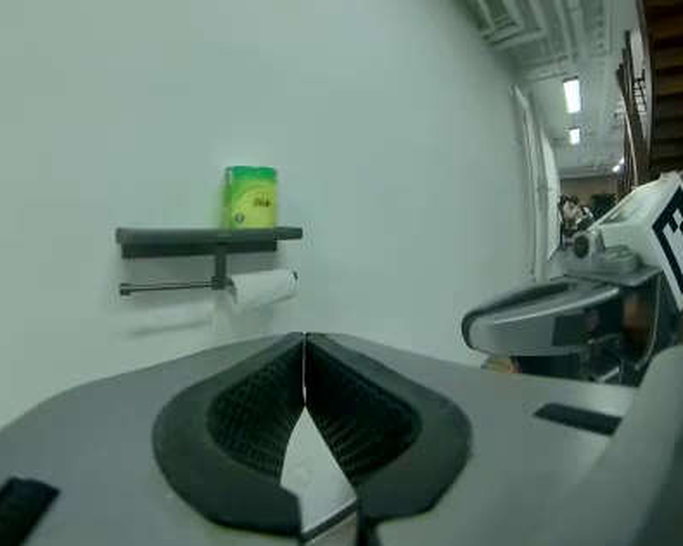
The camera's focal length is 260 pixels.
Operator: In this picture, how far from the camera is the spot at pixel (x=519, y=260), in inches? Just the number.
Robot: 80.4
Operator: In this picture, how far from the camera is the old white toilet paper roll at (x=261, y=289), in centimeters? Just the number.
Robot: 39.9
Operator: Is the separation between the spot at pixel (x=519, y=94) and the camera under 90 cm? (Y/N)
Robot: N
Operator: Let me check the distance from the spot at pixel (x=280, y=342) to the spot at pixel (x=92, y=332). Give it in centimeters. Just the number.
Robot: 41.6
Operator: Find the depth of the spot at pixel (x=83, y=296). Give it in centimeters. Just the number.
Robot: 29.4
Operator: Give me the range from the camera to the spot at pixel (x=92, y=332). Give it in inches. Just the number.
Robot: 12.2
